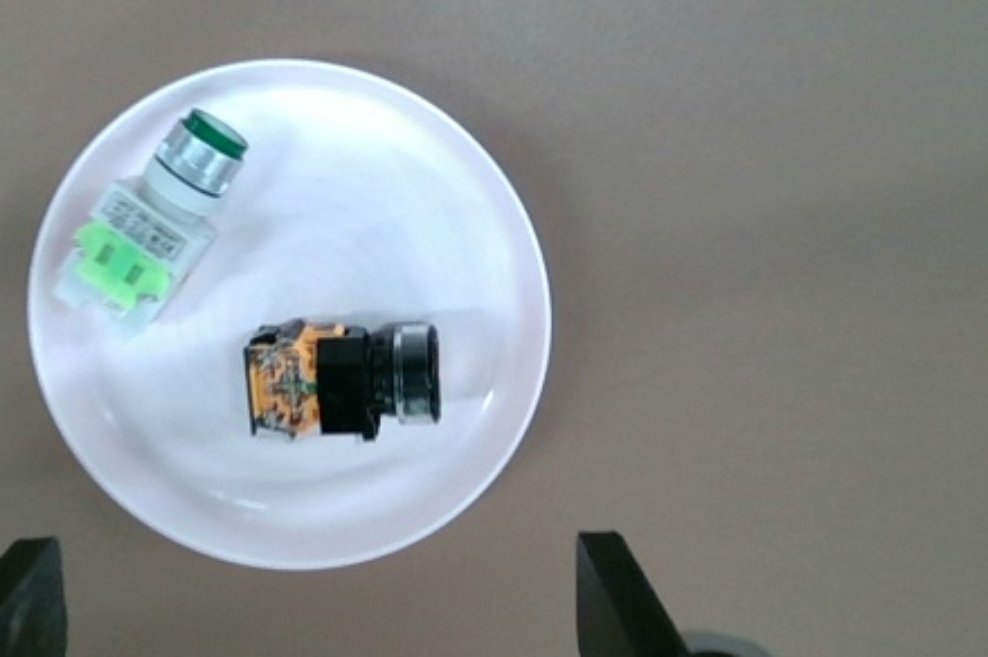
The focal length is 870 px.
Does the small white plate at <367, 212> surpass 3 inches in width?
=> Yes.
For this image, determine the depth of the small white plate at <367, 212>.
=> 31.7 centimetres.
